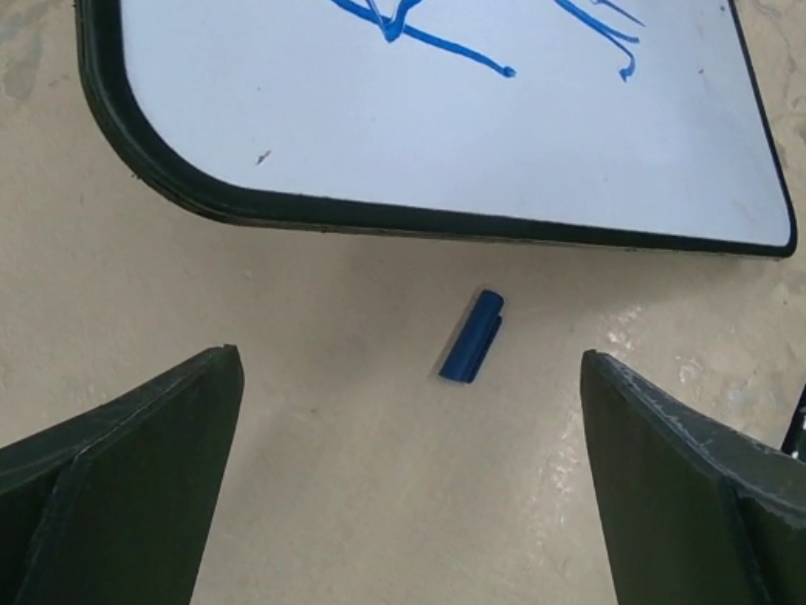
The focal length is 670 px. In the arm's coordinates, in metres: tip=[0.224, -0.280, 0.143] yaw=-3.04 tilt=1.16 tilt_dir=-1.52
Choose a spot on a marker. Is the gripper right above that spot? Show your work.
Marker: pixel (462, 365)
Going straight down, the gripper lands at: (382, 416)
Error right in the picture ≈ 0.031 m
Error up in the picture ≈ 0.021 m
Picture right, in the arm's axes = (cos(yaw), sin(yaw)) = (cos(-3.04), sin(-3.04)) = (-0.995, -0.101)
Picture up, in the arm's axes = (-sin(yaw), cos(yaw)) = (0.101, -0.995)
Move = error right × picture right + error up × picture up = 0.031 × (-0.995, -0.101) + 0.021 × (0.101, -0.995) = (-0.029, -0.024) m
New position = tip + move = (0.224, -0.280) + (-0.029, -0.024) = (0.195, -0.304) m
Length of the move = √((-0.029)² + (-0.024)²) = 0.038 m
Lined up (within 0.02 m)? 0.038 ≥ 0.02, so no
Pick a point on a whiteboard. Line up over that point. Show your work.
Whiteboard: pixel (420, 44)
Going straight down, the gripper lands at: (382, 416)
Error right in the picture ≈ 0.000 m
Error up in the picture ≈ 0.073 m
Picture right, in the arm's axes = (cos(yaw), sin(yaw)) = (cos(-3.04), sin(-3.04)) = (-0.995, -0.101)
Picture up, in the arm's axes = (-sin(yaw), cos(yaw)) = (0.101, -0.995)
Move = error right × picture right + error up × picture up = 0.000 × (-0.995, -0.101) + 0.073 × (0.101, -0.995) = (0.007, -0.073) m
New position = tip + move = (0.224, -0.280) + (0.007, -0.073) = (0.231, -0.353) m
Length of the move = √(0.007² + (-0.073)²) = 0.073 m
Lined up to begin with (within 0.02 m)? 0.073 ≥ 0.02, so no
